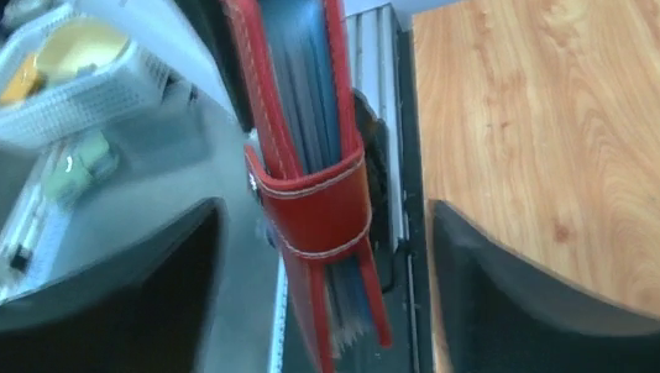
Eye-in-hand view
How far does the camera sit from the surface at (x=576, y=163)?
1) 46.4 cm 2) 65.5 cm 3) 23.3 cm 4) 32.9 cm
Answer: 1)
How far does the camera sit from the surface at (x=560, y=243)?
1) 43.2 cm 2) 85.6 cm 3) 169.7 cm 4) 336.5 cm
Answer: 1)
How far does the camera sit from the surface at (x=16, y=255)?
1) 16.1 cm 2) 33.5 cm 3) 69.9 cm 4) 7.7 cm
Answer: 3)
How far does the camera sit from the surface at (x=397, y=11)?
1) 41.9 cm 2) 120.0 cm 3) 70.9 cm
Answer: 3)
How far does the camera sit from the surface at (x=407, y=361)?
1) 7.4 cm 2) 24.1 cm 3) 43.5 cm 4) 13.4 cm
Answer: 3)
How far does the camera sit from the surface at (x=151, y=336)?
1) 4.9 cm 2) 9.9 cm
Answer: 2)
